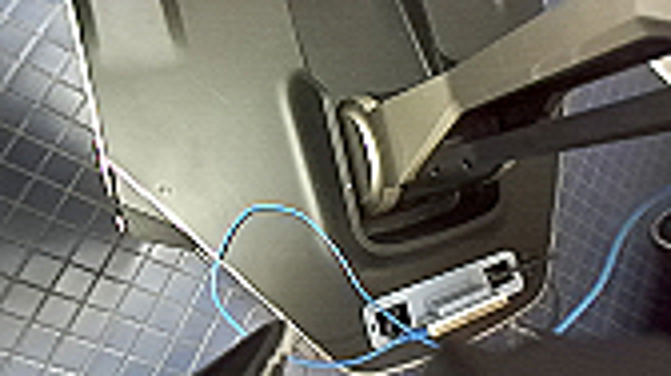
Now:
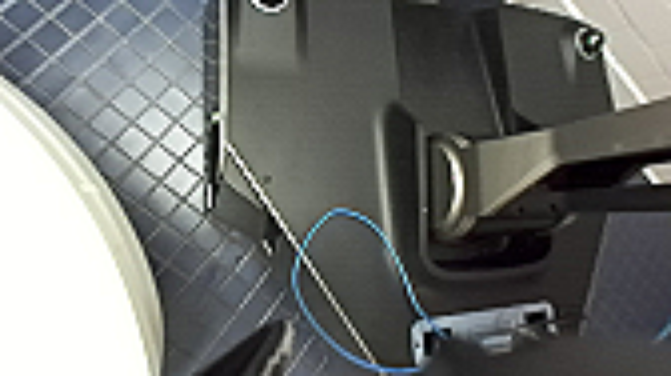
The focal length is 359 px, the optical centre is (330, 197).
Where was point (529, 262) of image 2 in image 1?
[478, 214]
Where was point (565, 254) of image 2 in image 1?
[518, 196]
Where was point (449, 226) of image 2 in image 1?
[376, 197]
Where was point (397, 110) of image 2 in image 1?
[301, 80]
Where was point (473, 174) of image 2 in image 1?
[384, 138]
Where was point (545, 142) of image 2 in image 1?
[443, 89]
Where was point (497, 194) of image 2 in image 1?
[410, 156]
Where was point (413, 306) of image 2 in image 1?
[358, 292]
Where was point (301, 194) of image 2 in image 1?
[208, 198]
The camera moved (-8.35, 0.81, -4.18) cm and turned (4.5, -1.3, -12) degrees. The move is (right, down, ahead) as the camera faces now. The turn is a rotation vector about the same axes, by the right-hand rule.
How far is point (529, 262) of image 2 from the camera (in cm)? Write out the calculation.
Match in image 1: (478, 214)
Lens distortion: small
With the camera's turn undone = (478, 214) rotated by (-4.5, 1.3, 12) degrees = (479, 275)
Shift in x = 479 - 529 = -50 px
Pixels from centre = 479 - 330 = 149 px
Depth = (focal length · move right - pixels from centre · move ahead) / shift = (359 · (-8.35) - 149 · (-4.18)) / (-50) = (-2997.65 - (-622.82)) / (-50) = -2374.83 / (-50) = 47.5 cm
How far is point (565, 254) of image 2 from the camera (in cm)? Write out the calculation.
Match in image 1: (518, 196)
Lens distortion: small
With the camera's turn undone = (518, 196) rotated by (-4.5, 1.3, 12) degrees = (523, 265)
Shift in x = 523 - 565 = -42 px
Pixels from centre = 523 - 330 = 193 px
Depth = (focal length · move right - pixels from centre · move ahead) / shift = (359 · (-8.35) - 193 · (-4.18)) / (-42) = (-2997.65 - (-806.74)) / (-42) = -2190.91 / (-42) = 52.2 cm
